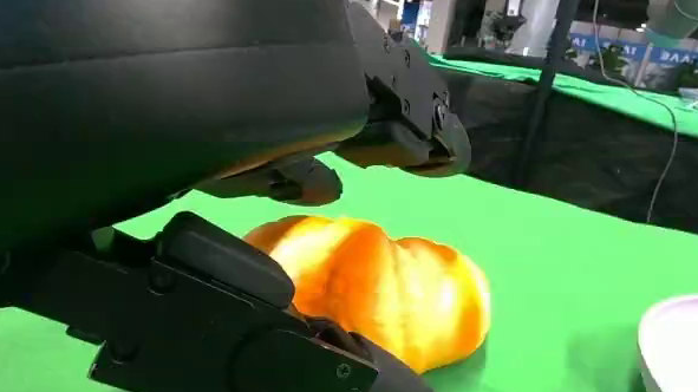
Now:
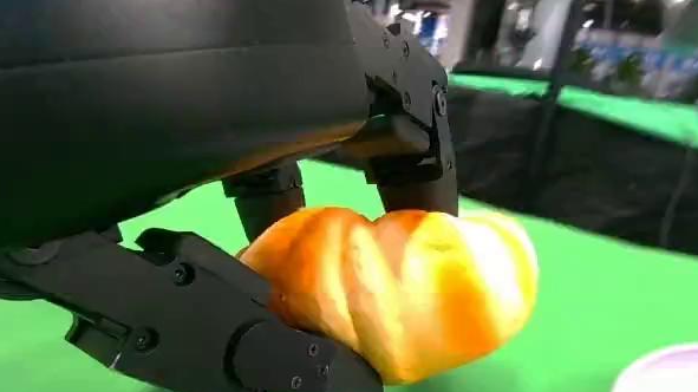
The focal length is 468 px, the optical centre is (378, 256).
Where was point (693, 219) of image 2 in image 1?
[678, 201]
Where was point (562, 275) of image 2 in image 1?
[573, 243]
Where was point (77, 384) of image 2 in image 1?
hidden
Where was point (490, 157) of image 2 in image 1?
[486, 141]
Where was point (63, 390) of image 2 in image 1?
hidden
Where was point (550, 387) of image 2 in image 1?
[579, 332]
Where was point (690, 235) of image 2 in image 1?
[675, 217]
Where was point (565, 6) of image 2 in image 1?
out of view
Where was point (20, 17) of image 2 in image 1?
on the gripper
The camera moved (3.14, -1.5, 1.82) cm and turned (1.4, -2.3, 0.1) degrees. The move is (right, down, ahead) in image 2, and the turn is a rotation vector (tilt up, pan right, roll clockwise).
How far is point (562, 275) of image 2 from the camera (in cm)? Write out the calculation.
In image 1: (573, 243)
Lens distortion: small
Corrected for the turn = (573, 243) rotated by (-1.4, 2.3, -0.1) degrees = (595, 254)
Shift in x = 595 - 562 = 33 px
Pixels from centre = 595 - 378 = 217 px
Depth = (focal length * move right - pixels from centre * move ahead) / shift = (468 * 3.14 - 217 * 1.82) / 33 = (1469.52 - 394.94) / 33 = 1074.58 / 33 = 32.6 cm
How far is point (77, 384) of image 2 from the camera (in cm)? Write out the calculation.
In image 1: hidden, so can't triangulate
Depth ~ 16.7 cm
